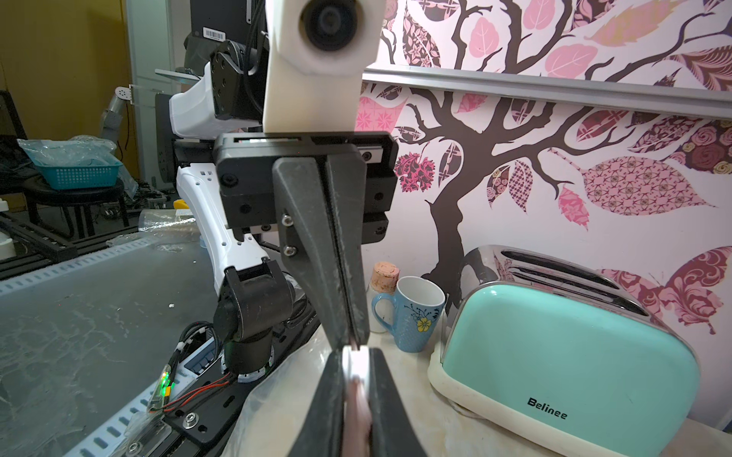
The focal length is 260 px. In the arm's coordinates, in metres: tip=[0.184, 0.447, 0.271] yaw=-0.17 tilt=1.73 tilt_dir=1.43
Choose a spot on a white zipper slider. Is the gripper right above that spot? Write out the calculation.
White zipper slider: at (357, 361)
Where the gripper would land: (358, 366)
Error right in the image ≈ -0.003 m
Error up in the image ≈ -0.008 m
Image right, in the arm's axes = (cos(yaw), sin(yaw)) = (cos(-0.17), sin(-0.17)) = (0.986, -0.169)
Image up, in the arm's axes = (-sin(yaw), cos(yaw)) = (0.169, 0.986)
Move = error right · image right + error up · image up = -0.003 · (0.986, -0.169) + (-0.008) · (0.169, 0.986) = (-0.004, -0.007) m
New position = tip + move = (0.184, 0.447) + (-0.004, -0.007) = (0.180, 0.440) m
Distance to move = √((-0.004)² + (-0.007)²) = 0.008 m
Lined up (within 0.02 m)? 0.008 < 0.02, so yes
